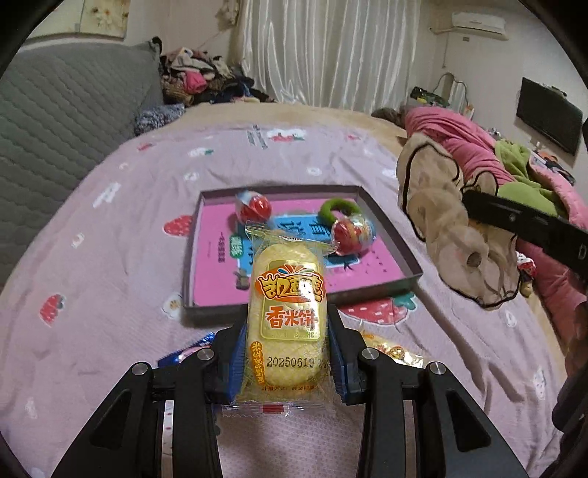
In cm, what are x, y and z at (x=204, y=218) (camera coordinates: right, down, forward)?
(-14.3, -5.5, 35.8)

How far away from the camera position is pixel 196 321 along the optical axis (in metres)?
0.235

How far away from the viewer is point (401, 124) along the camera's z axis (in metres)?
1.295

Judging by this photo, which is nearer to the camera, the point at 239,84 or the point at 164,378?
the point at 164,378

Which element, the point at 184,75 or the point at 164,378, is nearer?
the point at 164,378

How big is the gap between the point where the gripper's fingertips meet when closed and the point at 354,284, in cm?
18.2

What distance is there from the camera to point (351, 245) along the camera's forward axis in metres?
0.302

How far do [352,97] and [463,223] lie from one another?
9.459 feet

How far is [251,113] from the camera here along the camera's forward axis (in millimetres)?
1005

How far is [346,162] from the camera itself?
539 mm

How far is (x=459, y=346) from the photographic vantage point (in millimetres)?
214

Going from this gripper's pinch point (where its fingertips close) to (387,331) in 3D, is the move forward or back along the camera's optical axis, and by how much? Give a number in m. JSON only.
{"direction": "forward", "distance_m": 0.112}

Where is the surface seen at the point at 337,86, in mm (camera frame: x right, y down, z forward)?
(545, -1900, 2070)

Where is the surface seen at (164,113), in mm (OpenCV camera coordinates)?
(-636, -697, 859)

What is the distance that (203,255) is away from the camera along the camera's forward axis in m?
0.303

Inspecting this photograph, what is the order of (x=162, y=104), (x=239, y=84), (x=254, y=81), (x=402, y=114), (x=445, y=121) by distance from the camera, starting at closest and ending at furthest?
(x=445, y=121)
(x=162, y=104)
(x=402, y=114)
(x=239, y=84)
(x=254, y=81)

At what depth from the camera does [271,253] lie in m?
0.123

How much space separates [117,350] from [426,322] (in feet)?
1.240

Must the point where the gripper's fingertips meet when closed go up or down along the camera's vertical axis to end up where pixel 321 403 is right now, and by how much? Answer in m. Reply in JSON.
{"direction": "down", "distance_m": 0.042}

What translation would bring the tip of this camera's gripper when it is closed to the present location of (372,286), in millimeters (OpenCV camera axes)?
(98, 6, 126)

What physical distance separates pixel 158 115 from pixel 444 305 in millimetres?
1289

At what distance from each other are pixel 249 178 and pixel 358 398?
0.439m

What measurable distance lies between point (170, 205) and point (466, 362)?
531 mm

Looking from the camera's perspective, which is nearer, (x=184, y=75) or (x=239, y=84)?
(x=184, y=75)

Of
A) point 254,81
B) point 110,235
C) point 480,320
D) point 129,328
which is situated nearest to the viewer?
point 129,328

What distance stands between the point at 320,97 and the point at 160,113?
1.903 meters

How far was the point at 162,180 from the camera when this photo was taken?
428mm
